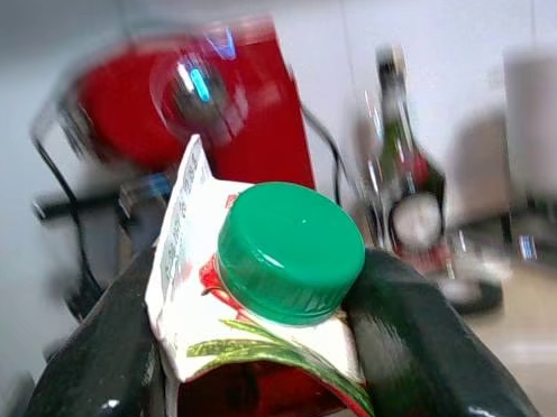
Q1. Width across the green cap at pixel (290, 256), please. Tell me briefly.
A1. Side to side, the width of the green cap at pixel (290, 256) is about 2.5 centimetres.

